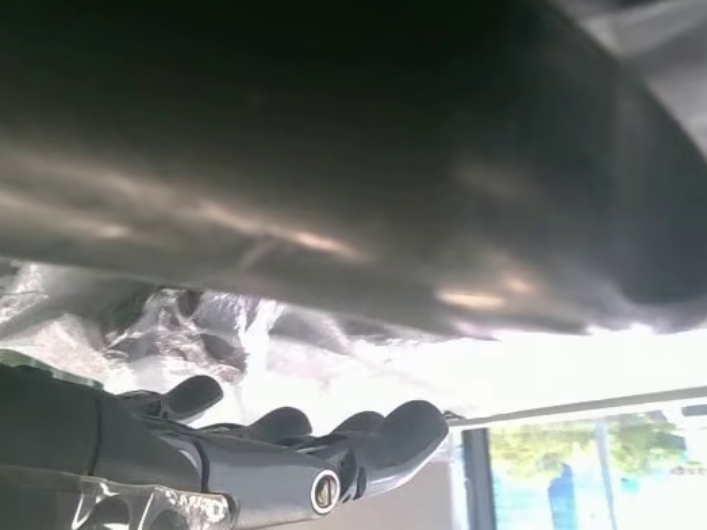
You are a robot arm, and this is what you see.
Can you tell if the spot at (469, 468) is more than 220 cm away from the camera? Yes
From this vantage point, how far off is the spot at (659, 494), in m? Somewhere near 2.350 m.
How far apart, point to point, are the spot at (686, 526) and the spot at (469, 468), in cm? Roughly 88.4 cm in a straight line.
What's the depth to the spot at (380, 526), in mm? I'd say 2713 mm.
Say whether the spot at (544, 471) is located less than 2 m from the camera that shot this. No
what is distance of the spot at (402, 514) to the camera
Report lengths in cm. That's 268.7 cm.
